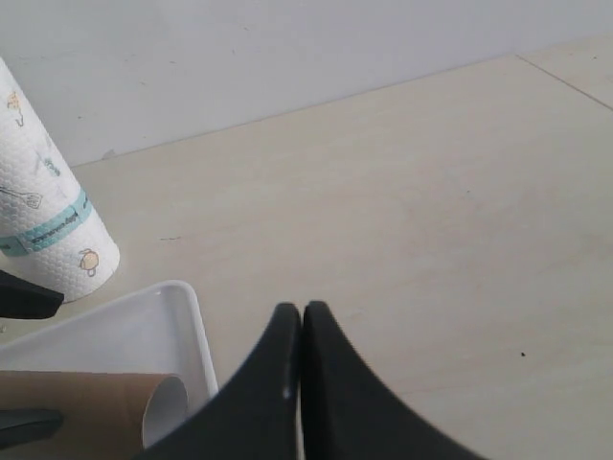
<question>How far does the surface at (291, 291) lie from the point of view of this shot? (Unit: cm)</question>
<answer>37.6</answer>
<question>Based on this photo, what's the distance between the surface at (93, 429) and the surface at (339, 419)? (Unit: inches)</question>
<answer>9.3</answer>
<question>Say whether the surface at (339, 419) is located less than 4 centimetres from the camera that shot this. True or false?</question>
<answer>false</answer>
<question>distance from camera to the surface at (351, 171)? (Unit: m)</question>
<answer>0.508</answer>
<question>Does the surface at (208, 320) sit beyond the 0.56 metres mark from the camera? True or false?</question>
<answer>false</answer>
